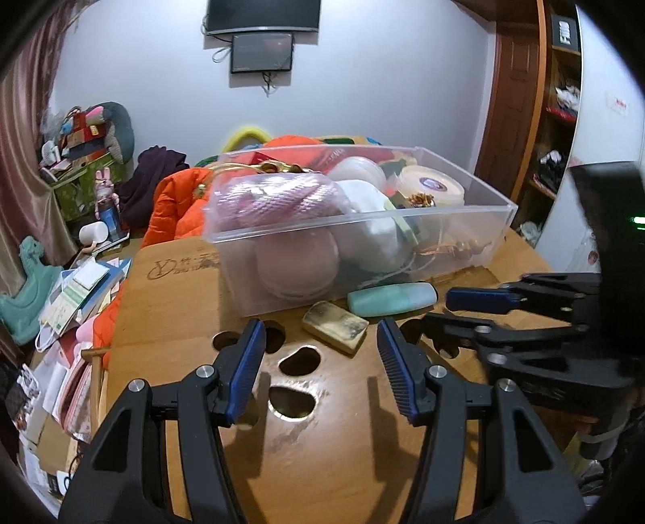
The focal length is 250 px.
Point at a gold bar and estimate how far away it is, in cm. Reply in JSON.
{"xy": [336, 327], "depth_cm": 14.7}
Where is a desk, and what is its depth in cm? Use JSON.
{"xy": [323, 464], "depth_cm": 9.2}
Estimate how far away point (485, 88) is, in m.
1.51
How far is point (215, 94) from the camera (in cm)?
120.8
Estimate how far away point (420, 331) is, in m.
0.16
